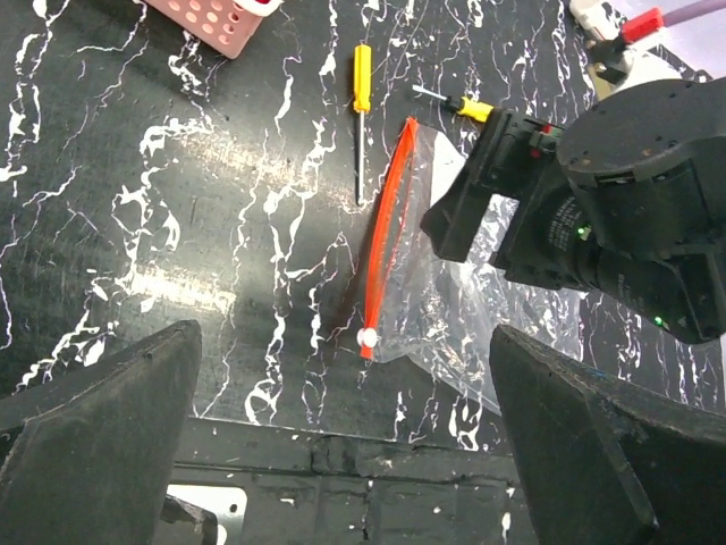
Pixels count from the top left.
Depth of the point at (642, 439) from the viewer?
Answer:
About 2.9 inches from the camera.
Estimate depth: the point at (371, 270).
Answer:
Approximately 17.4 inches.
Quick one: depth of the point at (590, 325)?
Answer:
The point at (590, 325) sits about 24.3 inches away.
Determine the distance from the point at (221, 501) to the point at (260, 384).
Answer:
I'd say 3.5 inches.
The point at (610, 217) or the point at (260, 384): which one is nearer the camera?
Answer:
The point at (610, 217) is closer.
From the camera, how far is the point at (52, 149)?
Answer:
Looks like 13.6 inches.
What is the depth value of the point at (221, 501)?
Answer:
14.0 inches or so.
